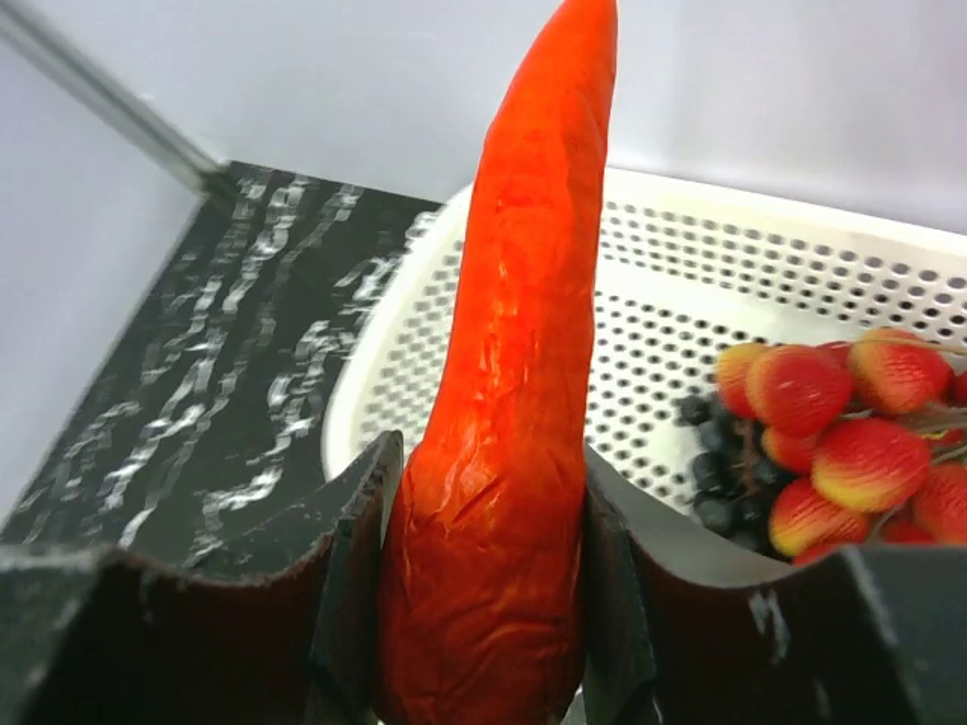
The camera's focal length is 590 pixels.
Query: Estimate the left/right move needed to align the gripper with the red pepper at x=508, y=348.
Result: Right by 0.005 meters
